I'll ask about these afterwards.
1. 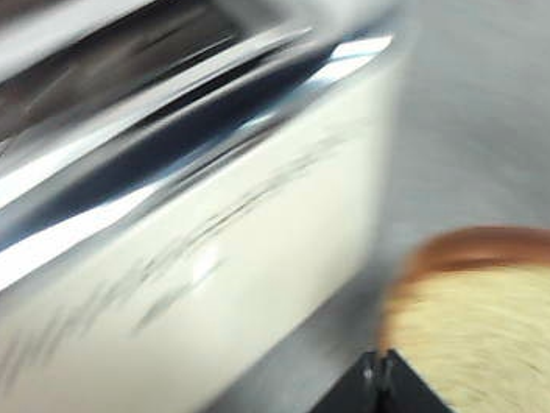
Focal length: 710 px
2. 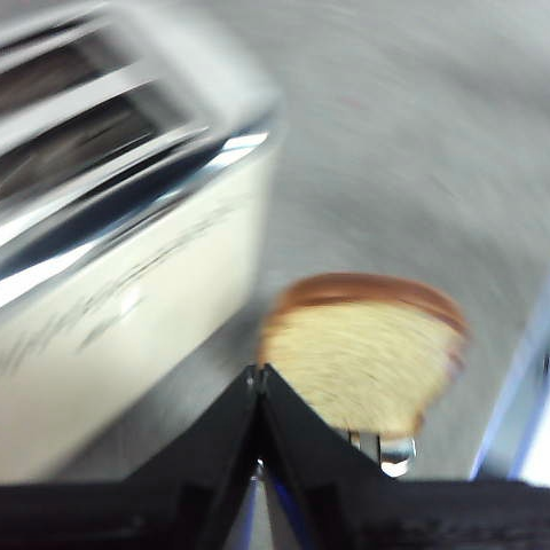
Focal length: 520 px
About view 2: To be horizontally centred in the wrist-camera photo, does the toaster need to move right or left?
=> right
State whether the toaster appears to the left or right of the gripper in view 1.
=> left
